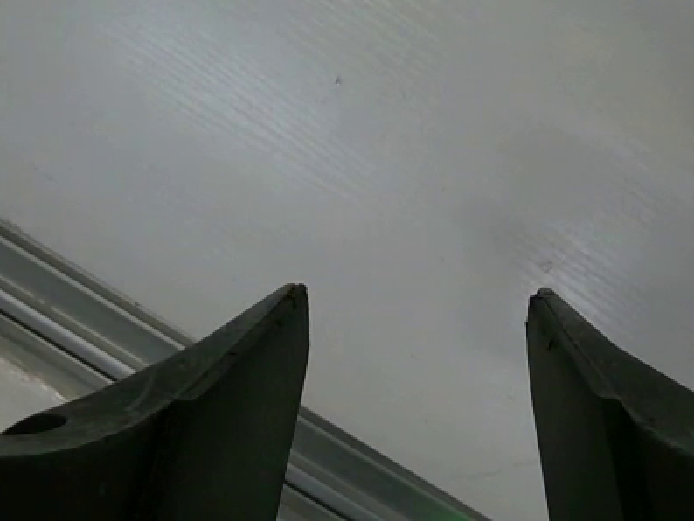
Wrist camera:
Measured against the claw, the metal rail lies left.
